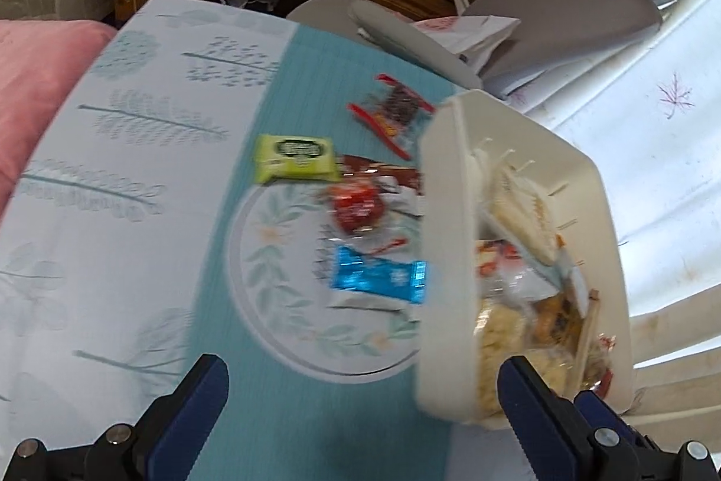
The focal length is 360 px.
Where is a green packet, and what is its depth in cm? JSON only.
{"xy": [297, 158], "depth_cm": 31.1}
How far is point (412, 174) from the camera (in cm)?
35.0
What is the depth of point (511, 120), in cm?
36.8
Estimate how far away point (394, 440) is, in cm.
27.8
